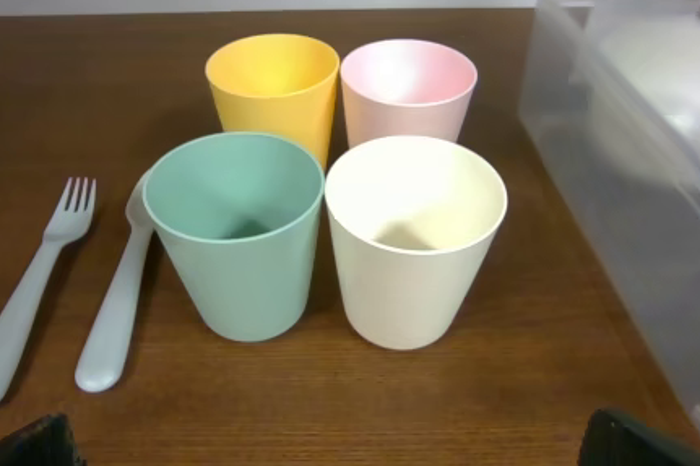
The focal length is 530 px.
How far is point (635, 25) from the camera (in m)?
0.369
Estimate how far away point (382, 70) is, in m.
0.324
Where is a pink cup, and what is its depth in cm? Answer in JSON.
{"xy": [408, 78], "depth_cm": 33.1}
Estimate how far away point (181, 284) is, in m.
0.299
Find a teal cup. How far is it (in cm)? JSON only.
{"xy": [234, 185], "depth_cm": 27.0}
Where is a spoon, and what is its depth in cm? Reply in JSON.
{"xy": [101, 362], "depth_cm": 25.4}
